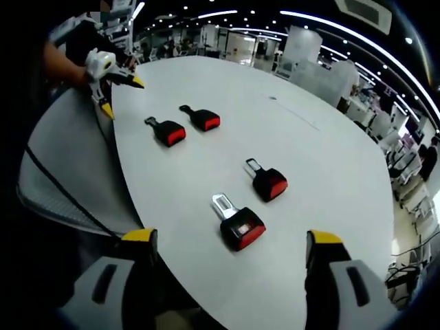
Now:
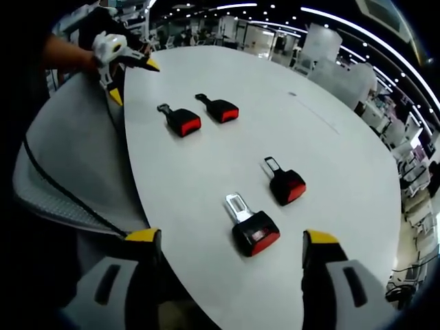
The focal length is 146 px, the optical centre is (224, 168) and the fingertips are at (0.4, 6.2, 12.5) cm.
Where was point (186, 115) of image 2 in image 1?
[172, 126]
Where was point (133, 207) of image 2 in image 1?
[126, 210]
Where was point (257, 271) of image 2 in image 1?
[247, 264]
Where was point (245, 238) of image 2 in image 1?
[233, 232]
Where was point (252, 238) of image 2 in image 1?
[239, 232]
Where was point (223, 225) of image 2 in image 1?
[211, 222]
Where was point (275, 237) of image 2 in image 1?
[260, 230]
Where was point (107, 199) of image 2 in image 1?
[102, 203]
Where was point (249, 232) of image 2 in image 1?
[235, 227]
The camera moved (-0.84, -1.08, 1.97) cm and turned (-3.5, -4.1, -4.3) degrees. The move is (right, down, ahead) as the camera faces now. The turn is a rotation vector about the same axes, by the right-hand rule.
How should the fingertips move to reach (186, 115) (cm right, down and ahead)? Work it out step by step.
In image 1: (172, 126)
Lens distortion: small
With the camera's turn undone = (172, 126) rotated by (3.5, 4.1, 4.3) degrees = (186, 114)
Disparity in y = 114 − 115 = -1 px, too small to triangulate
Estimated depth ≈ 27.0 cm
Right of the camera ≈ -7.6 cm
Down from the camera ≈ -10.5 cm
Offset = (right, down, depth) − fingertips = (-7.6, -10.5, 27.0) − (0.4, 6.2, 12.5) = (-8.0, -16.7, 14.5) cm
Would the fingertips close on that exact spot? no
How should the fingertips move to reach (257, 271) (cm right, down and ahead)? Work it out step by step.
In image 1: (247, 264)
Lens distortion: too large to triangulate
Estimated depth ≈ 15.0 cm
Right of the camera ≈ 4.2 cm
Down from the camera ≈ 13.2 cm
Offset = (right, down, depth) − fingertips = (4.2, 13.2, 15.0) − (0.4, 6.2, 12.5) = (3.8, 7.0, 2.5) cm
Would the fingertips close on that exact spot? no
